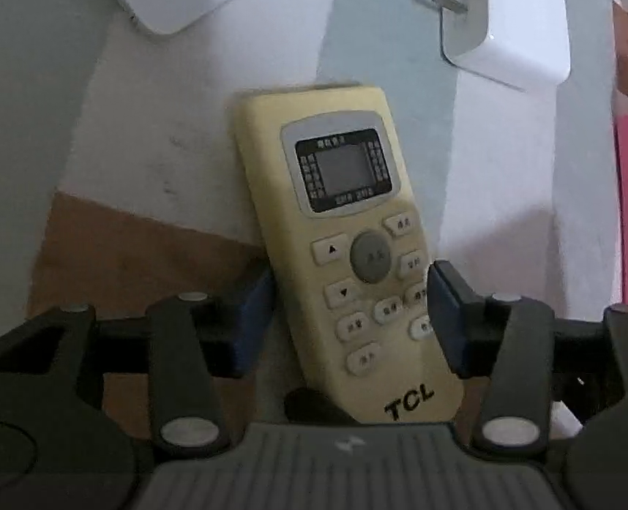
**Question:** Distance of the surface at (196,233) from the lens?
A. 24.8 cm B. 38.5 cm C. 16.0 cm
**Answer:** C

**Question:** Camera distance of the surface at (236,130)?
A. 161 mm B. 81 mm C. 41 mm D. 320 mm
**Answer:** A

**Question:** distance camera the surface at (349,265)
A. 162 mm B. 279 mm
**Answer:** A

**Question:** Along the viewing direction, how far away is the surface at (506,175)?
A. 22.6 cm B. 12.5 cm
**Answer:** A

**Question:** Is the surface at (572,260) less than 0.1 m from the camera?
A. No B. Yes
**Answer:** A

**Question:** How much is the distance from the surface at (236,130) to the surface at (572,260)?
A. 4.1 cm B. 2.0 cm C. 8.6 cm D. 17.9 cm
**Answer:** D

